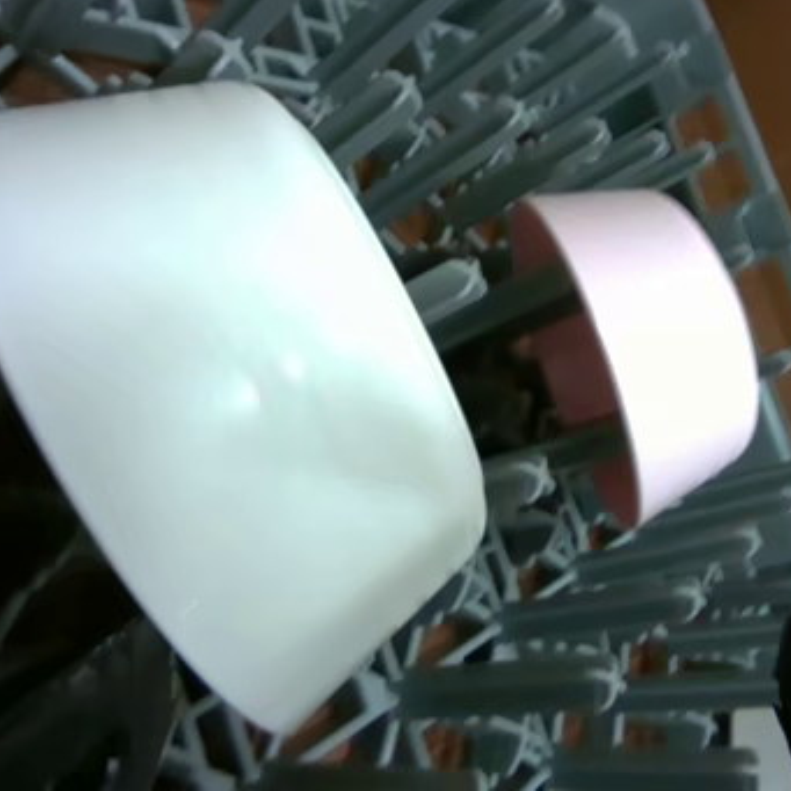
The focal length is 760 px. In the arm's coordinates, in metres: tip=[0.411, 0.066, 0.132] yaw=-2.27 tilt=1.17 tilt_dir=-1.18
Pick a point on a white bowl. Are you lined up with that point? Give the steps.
White bowl: pixel (205, 374)
Spot straight below the gripper: (361, 664)
Offset right in the picture ≈ -0.037 m
Offset up in the picture ≈ 0.027 m
Picture right, in the arm's axes = (cos(yaw), sin(yaw)) = (cos(-2.27), sin(-2.27)) = (-0.644, -0.765)
Picture up, in the arm's axes = (-sin(yaw), cos(yaw)) = (0.765, -0.644)
Move = offset right × picture right + offset up × picture up = -0.037 × (-0.644, -0.765) + 0.027 × (0.765, -0.644) = (0.044, 0.011) m
New position = tip + move = (0.411, 0.066) + (0.044, 0.011) = (0.455, 0.077) m
Distance to move = √(0.044² + 0.011²) = 0.045 m
Lined up (within 0.02 m)? 0.045 ≥ 0.02, so no
